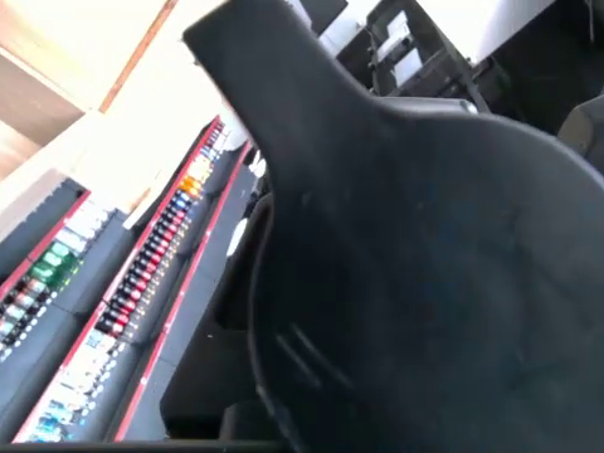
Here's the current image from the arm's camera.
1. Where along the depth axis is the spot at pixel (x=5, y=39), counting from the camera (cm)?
roughly 75.6cm
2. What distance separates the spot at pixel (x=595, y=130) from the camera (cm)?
roughly 19.2cm
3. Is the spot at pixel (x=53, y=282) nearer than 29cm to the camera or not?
no
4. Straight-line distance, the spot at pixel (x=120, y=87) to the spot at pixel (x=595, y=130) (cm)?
roughly 80.7cm
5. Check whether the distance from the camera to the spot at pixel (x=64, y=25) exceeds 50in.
no
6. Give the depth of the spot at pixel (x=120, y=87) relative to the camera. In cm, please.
roughly 79.4cm
